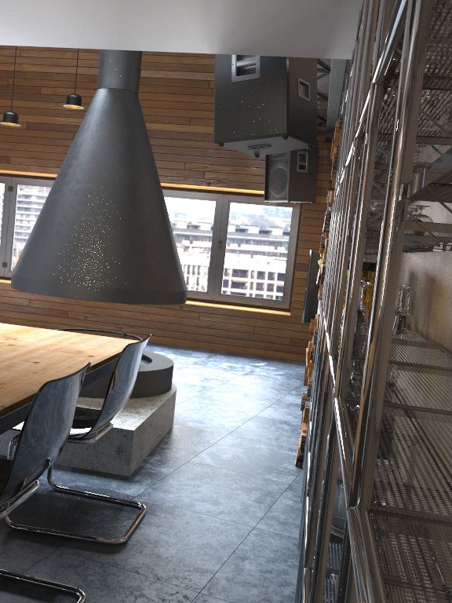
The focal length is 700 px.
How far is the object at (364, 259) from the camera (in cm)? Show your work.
Edges: (320, 256), (375, 256)
Real size ~ 32.2 cm
Size in pixels = 375 - 320 = 55 px
Distance = focal length * real size / size in pixels = 700 * 32.2 / 55 = 409.8 cm
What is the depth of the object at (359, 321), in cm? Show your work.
Edges: (316, 323), (367, 318)
Real size ~ 30.0 cm
Size in pixels = sqrt((367 - 316)**2 + (323 - 318)**2) = 51 px
Distance = focal length * real size / size in pixels = 700 * 30.0 / 51 = 411.8 cm
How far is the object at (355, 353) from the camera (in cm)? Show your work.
Edges: (310, 353), (365, 352)
Real size ~ 32.2 cm
Size in pixels = sqrt((365 - 310)**2 + (353 - 352)**2) = 55 px
Distance = focal length * real size / size in pixels = 700 * 32.2 / 55 = 409.8 cm
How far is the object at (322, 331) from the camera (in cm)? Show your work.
Edges: (310, 334), (367, 334)
Real size ~ 33.3 cm
Size in pixels = 367 - 310 = 57 px
Distance = focal length * real size / size in pixels = 700 * 33.3 / 57 = 408.9 cm
